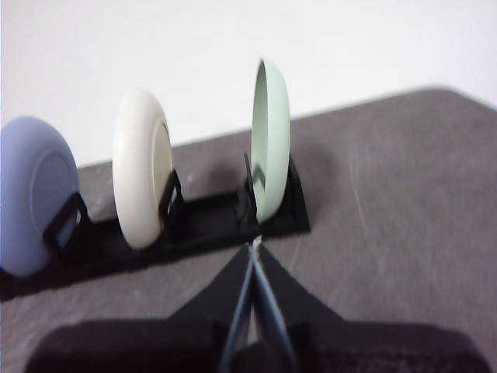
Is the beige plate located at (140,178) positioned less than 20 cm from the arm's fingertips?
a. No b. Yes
a
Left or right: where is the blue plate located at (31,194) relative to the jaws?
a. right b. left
b
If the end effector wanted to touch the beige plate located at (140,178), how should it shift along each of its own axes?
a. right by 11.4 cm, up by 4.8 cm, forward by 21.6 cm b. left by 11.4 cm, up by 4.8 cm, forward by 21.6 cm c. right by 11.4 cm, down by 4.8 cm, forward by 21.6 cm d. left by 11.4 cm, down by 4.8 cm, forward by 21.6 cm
d
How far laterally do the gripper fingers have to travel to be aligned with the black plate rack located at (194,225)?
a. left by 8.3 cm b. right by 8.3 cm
a
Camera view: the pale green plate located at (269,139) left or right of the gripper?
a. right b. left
a
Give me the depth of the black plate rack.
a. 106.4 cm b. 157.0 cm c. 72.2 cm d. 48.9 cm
d
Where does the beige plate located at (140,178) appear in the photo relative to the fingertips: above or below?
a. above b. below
a
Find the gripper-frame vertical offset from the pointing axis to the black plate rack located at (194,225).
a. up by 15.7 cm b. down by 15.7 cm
b
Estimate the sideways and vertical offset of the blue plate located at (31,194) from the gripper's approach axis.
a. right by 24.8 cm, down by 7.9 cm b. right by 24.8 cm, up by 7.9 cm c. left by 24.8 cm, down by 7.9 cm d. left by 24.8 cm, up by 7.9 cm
c
